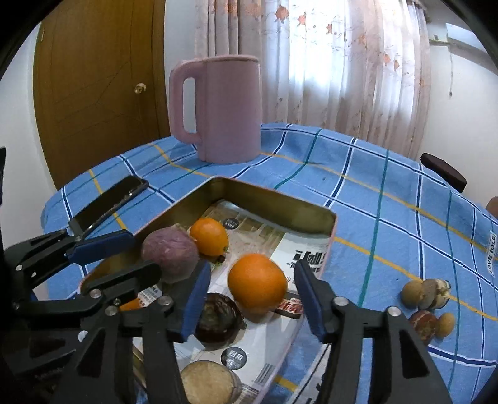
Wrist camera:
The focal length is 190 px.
Input: Hey, how wide's the orange located at (257, 281)?
Output: 0.038 m
